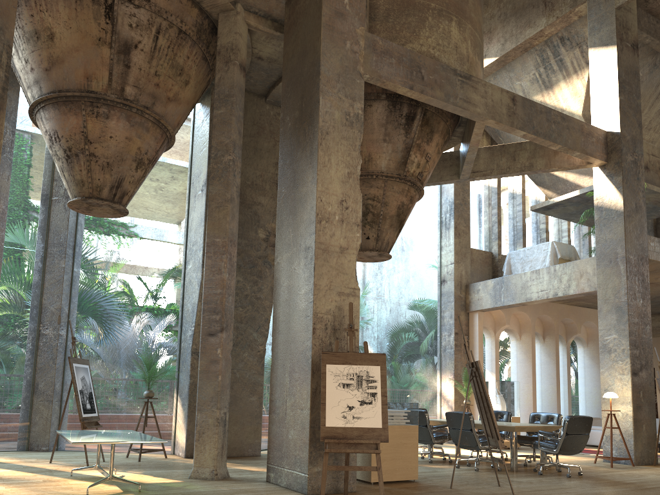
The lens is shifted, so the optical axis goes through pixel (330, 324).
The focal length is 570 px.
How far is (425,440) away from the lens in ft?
31.7

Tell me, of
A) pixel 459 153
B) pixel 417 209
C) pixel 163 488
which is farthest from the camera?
pixel 417 209

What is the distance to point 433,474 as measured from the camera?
8082 mm

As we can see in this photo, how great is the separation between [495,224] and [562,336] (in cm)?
397

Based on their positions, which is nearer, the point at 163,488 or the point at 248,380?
the point at 163,488

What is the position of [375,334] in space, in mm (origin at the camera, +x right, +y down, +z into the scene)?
(4377, 1034, 54565)

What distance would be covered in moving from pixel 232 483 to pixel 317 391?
1661 mm

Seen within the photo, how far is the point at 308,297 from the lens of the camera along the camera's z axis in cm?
646

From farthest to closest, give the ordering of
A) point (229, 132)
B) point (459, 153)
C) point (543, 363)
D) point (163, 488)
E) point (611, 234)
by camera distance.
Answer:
point (543, 363), point (459, 153), point (611, 234), point (229, 132), point (163, 488)

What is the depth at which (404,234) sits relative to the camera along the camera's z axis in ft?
193

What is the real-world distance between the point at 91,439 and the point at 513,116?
8.28 metres

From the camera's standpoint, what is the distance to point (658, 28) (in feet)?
40.0

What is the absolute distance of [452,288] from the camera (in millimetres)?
14498

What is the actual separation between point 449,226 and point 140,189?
38439mm

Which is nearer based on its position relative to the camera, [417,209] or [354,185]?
[354,185]

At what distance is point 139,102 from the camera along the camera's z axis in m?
7.69

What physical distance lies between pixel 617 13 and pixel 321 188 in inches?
341

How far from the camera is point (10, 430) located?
106 ft

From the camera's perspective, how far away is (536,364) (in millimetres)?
53108

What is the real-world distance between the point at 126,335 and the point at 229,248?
36555 millimetres

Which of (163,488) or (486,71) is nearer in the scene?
(163,488)

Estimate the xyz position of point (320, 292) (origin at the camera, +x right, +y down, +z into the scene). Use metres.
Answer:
(-0.11, -0.36, 6.39)

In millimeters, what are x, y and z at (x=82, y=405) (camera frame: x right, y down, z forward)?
(-3564, 1174, 8146)
